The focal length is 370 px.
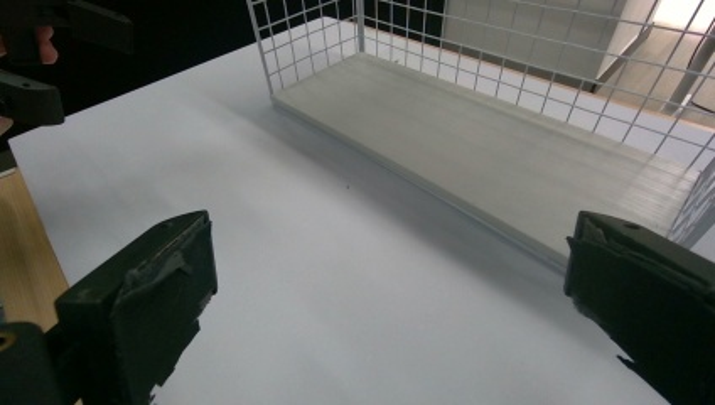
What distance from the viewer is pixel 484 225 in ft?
0.945

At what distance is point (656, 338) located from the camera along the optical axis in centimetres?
6.9

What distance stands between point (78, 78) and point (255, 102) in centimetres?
88.0

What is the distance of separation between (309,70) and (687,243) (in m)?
0.437

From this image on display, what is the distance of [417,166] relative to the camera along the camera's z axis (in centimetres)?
32.2

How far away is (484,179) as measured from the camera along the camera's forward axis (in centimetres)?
30.5

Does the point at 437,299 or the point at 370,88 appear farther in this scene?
the point at 370,88

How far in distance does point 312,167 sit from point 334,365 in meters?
0.190

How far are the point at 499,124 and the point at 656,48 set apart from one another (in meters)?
2.057

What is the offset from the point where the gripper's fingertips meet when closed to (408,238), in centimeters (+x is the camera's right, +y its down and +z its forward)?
(3.2, 2.2, 17.4)

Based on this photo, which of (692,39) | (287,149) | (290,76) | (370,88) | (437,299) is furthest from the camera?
(692,39)

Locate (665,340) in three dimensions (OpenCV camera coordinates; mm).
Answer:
(57, 25, 67)

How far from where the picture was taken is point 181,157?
0.384 metres

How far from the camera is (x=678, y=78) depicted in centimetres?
156.8

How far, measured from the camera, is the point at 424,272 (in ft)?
0.867

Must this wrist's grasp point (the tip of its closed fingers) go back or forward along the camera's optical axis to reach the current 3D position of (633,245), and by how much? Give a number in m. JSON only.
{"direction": "back", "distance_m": 0.038}

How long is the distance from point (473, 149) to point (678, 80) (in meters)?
1.832

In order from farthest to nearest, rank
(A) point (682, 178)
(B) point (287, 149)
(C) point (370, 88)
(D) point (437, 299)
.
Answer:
(C) point (370, 88), (B) point (287, 149), (A) point (682, 178), (D) point (437, 299)

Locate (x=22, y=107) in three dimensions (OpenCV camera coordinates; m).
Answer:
(-0.168, -0.048, 0.183)

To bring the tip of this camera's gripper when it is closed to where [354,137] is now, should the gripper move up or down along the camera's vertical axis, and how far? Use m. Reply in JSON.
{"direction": "up", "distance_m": 0.070}

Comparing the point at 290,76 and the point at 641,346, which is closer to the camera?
the point at 641,346

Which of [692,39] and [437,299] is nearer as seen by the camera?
[437,299]

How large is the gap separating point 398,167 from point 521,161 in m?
0.106

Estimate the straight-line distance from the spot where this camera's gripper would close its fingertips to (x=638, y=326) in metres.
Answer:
0.064

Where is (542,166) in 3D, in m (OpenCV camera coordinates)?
(0.158, -0.031, 0.312)

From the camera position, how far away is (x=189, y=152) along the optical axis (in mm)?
390

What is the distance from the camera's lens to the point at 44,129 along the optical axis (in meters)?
0.447
